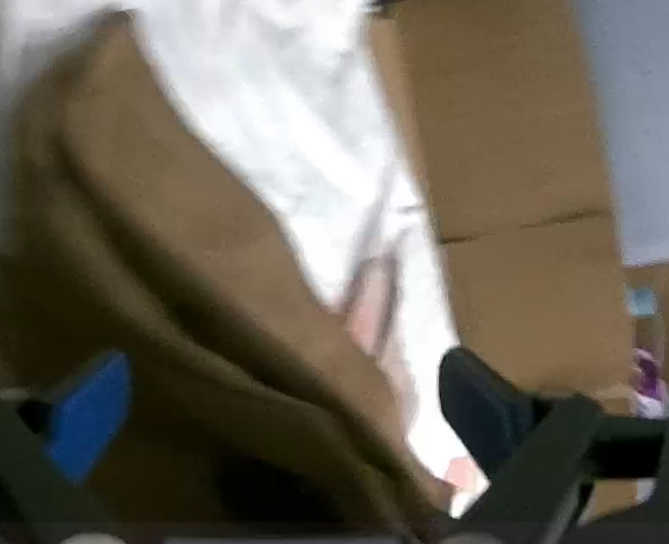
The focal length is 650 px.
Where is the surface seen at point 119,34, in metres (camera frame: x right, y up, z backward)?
(-0.113, 0.124, -0.309)

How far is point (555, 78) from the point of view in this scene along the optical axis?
26.48 inches

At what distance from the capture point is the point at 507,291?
751 mm

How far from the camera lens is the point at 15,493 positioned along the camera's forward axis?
0.069 m

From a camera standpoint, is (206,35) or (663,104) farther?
(663,104)

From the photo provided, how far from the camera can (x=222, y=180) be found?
0.377 m

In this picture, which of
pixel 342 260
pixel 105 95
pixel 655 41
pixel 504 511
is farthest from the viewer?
pixel 655 41

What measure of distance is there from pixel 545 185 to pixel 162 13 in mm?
500

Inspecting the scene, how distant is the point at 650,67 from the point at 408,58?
0.296 metres

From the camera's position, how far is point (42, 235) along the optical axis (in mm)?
246

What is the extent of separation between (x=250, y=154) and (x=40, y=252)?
0.669 ft

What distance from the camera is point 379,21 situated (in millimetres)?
699

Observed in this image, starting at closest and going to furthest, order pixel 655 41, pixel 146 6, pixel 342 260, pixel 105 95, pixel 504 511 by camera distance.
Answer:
pixel 504 511 < pixel 105 95 < pixel 146 6 < pixel 342 260 < pixel 655 41

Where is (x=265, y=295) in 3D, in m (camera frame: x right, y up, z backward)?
(-0.044, -0.015, -0.406)

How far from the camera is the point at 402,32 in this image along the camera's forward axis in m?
0.736

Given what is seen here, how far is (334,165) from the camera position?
1.701 ft

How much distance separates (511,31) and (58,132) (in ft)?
1.880

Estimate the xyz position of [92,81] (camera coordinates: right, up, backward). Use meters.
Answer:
(-0.118, 0.092, -0.288)

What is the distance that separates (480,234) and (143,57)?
1.688ft

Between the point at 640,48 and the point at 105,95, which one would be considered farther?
the point at 640,48

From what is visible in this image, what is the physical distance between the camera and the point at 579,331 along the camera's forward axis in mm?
720

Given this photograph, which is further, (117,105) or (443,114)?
(443,114)

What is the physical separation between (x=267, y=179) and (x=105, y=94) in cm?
16.2
